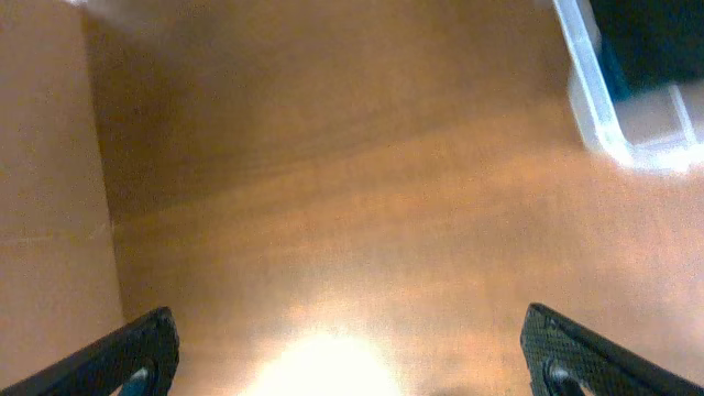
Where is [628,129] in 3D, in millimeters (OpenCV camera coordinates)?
(252, -63, 322)

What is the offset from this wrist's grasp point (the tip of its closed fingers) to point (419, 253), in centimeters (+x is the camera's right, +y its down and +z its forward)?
(7.5, 2.6, 29.7)

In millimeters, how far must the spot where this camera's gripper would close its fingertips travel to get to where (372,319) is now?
334

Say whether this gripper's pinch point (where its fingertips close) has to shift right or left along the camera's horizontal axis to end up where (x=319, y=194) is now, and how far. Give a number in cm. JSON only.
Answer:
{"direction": "left", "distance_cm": 3.9}

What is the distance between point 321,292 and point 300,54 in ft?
1.00

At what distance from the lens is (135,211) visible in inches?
22.58

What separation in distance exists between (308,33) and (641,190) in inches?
15.93

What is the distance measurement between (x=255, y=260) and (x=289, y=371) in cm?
14.8

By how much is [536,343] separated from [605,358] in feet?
0.08

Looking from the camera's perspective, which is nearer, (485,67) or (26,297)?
(485,67)

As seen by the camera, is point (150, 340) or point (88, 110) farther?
point (88, 110)

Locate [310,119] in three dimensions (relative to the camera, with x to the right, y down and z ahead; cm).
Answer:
(-5.3, -10.1, 45.4)

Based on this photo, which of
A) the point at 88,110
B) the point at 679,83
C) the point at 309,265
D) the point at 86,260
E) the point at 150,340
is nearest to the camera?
the point at 150,340

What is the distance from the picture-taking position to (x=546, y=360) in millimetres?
85

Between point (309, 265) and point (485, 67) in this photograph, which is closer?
point (485, 67)

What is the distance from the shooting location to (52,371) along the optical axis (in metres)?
0.06

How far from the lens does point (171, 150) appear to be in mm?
549

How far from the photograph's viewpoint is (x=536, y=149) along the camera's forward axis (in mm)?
351

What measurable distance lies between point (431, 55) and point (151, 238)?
48.8 cm

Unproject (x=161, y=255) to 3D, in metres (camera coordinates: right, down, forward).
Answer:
(-0.294, 0.088, 0.547)

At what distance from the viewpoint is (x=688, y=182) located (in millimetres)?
304

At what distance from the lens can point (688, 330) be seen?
0.30 metres

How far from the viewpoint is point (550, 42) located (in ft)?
1.15

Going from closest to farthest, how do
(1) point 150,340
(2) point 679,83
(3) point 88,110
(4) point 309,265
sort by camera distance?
1. (1) point 150,340
2. (2) point 679,83
3. (4) point 309,265
4. (3) point 88,110

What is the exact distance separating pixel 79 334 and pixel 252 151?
381 millimetres

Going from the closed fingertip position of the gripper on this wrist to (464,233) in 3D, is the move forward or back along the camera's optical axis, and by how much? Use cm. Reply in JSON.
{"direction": "forward", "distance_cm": 27.9}

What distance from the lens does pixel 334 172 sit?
0.44 meters
